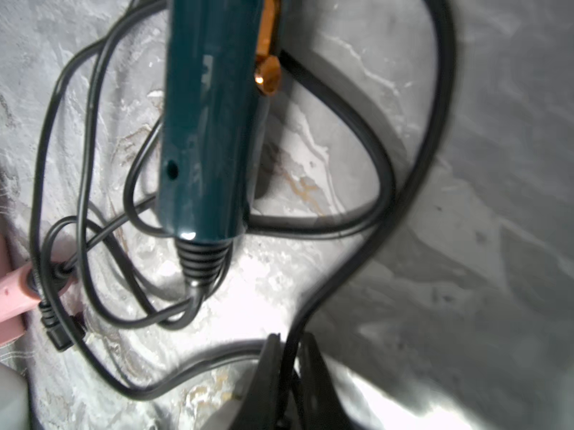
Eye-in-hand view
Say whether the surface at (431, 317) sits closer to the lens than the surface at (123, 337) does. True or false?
true
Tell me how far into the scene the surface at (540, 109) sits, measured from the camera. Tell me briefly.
Its depth is about 6.1 centimetres.
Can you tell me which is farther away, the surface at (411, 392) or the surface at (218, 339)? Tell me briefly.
The surface at (218, 339) is more distant.
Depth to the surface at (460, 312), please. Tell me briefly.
The depth is 7.5 centimetres.
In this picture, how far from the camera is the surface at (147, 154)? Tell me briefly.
Depth: 13.4 centimetres.
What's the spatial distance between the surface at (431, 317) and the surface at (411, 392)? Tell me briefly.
~2.7 centimetres
